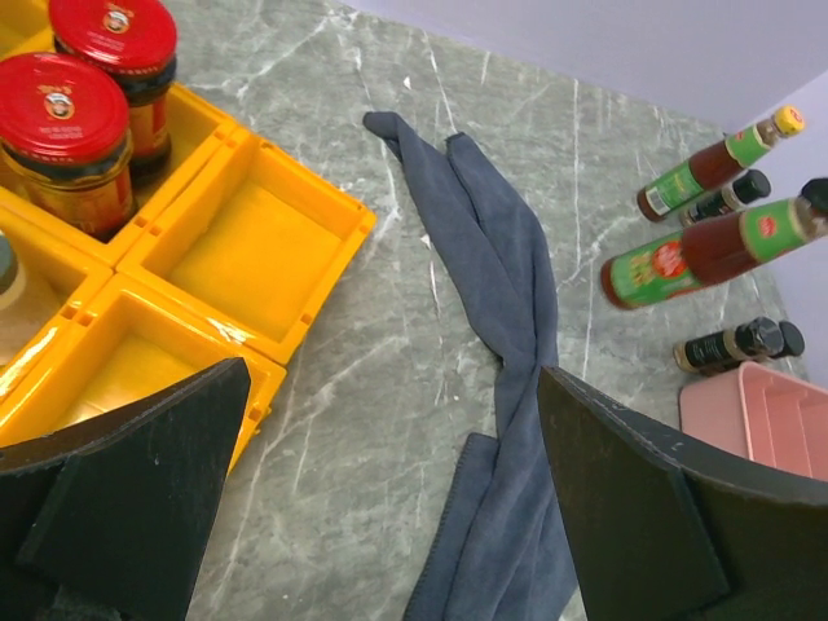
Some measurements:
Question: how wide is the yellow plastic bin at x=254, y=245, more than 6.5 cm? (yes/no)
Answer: yes

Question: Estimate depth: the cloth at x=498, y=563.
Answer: Around 40.8 cm.

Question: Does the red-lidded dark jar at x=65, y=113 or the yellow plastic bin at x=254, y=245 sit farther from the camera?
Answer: It's the yellow plastic bin.

